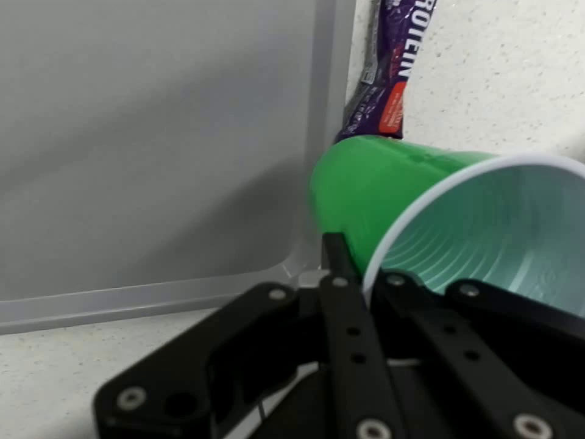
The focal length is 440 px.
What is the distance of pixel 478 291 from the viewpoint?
0.122 m

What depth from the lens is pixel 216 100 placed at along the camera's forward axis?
28.6cm

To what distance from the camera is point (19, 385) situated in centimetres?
37.4

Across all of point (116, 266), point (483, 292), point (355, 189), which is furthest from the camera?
point (116, 266)

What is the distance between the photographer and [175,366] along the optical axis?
0.090 m

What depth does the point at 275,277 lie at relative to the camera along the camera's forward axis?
37.1 cm

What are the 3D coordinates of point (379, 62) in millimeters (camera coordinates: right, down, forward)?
(55, -99, 285)

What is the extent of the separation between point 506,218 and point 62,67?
9.70 inches

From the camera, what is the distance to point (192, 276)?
35.7cm

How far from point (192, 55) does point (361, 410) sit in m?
0.245

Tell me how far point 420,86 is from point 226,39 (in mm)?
143

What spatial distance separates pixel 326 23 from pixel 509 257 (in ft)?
0.579

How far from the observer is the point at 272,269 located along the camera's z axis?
37.3 cm

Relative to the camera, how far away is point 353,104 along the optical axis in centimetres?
31.0

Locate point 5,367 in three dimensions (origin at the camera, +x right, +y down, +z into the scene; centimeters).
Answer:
(-24.2, 12.5, 36.1)

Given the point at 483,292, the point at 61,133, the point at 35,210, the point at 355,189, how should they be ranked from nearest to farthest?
the point at 483,292 → the point at 355,189 → the point at 61,133 → the point at 35,210

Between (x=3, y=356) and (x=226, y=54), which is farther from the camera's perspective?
(x=3, y=356)

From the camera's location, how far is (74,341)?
0.364 m

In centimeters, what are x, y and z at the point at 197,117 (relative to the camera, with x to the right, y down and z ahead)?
(-6.3, -6.7, 28.8)

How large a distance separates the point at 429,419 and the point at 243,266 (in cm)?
29.0

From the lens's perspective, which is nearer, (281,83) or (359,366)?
(359,366)

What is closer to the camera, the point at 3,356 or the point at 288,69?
the point at 288,69

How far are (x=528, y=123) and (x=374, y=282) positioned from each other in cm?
29.8
